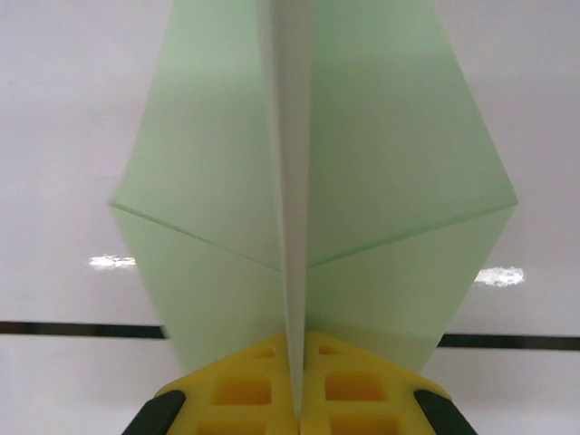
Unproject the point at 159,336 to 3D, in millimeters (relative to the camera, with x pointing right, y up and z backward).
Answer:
(-37, -33, -101)

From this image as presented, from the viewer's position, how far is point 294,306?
3.79 inches

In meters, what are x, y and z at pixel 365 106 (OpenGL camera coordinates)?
(0.020, 0.031, -0.095)

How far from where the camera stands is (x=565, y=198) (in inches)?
3.71

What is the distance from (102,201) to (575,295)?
0.433ft

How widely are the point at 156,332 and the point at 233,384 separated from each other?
4.1 cm

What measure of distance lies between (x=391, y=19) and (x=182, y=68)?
2.29 inches

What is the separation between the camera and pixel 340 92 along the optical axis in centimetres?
9.6

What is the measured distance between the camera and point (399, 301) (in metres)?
0.096

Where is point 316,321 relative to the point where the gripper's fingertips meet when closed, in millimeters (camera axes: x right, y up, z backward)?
(5, 7, -4)

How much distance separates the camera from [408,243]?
0.314 feet

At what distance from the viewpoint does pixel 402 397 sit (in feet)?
0.197

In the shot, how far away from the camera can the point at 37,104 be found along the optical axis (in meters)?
0.103

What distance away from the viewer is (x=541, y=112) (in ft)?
0.310

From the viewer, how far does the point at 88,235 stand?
0.335ft

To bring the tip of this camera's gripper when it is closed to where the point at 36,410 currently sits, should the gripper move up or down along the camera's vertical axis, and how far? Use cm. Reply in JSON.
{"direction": "down", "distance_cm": 2.1}

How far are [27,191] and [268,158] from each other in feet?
0.234

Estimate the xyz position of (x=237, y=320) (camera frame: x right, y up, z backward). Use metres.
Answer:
(-0.014, -0.027, -0.099)

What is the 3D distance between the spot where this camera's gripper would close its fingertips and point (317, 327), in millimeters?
9

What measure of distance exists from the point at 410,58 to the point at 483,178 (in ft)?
0.123

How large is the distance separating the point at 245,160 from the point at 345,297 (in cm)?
4.6

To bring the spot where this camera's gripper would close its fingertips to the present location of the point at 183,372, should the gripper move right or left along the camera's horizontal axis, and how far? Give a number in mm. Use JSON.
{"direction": "left", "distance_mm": 32}
